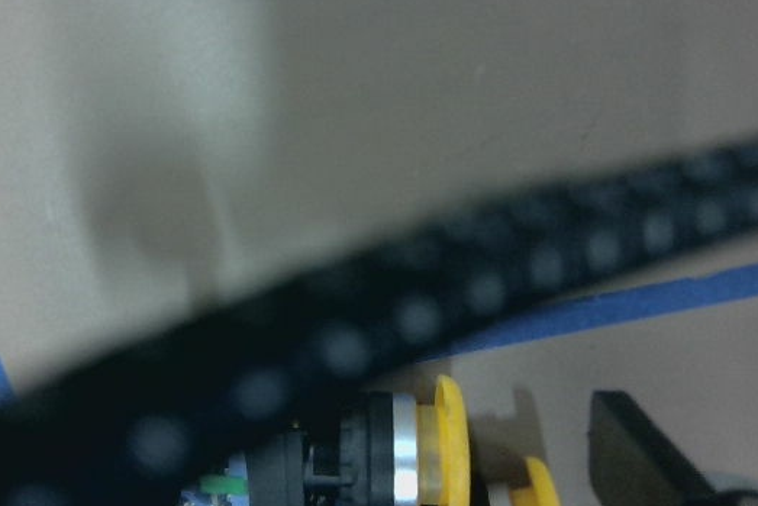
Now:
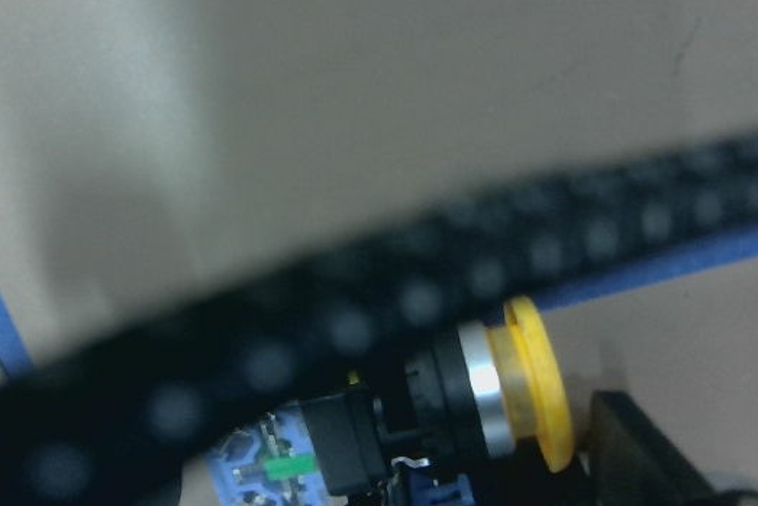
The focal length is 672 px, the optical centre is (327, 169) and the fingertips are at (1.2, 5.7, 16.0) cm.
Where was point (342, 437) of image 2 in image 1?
[274, 472]
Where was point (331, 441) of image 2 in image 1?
[264, 474]
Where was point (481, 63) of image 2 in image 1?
[408, 132]
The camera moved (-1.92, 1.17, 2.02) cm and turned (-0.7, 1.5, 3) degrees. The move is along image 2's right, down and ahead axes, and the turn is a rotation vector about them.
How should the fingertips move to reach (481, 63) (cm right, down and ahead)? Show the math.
In image 1: (408, 132)
Lens distortion: small
With the camera's turn undone = (408, 132) rotated by (0.7, -1.5, -3) degrees = (388, 120)
Shift in x = 388 - 481 = -93 px
Pixels from centre = 388 - 327 = 61 px
Depth = (focal length * move right - pixels from centre * move ahead) / shift = (672 * (-1.92) - 61 * 2.02) / (-93) = (-1290.24 - 123.22) / (-93) = -1413.46 / (-93) = 15.2 cm
Right of the camera = (x - centre x) * depth / focal length = (481 - 327) * 15.2 / 672 = 3.5 cm
Down from the camera = (y - centre y) * depth / focal length = (63 - 169) * 15.2 / 672 = -2.4 cm
Offset = (right, down, depth) - fingertips = (3.5, -2.4, 15.2) - (1.2, 5.7, 16.0) = (2.3, -8.1, -0.8) cm
Between the fingers? no
